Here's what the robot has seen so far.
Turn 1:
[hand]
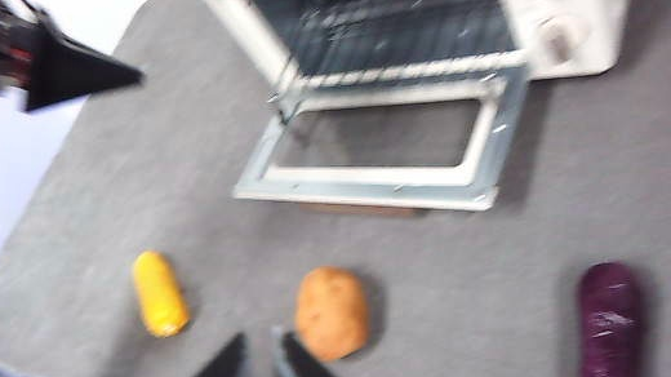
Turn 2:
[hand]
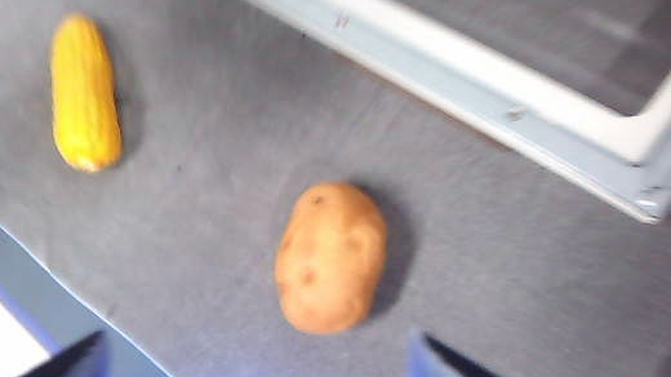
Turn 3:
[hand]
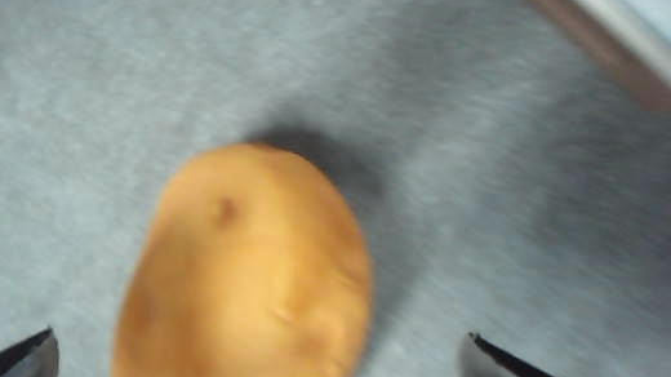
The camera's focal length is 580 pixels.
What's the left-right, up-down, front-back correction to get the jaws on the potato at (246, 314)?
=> 5 millimeters left, then 8 millimeters up, then 0 millimeters back
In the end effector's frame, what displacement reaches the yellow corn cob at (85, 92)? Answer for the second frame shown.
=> 137 millimeters left, then 12 millimeters up, then 333 millimeters forward
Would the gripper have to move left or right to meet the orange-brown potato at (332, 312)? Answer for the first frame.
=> right
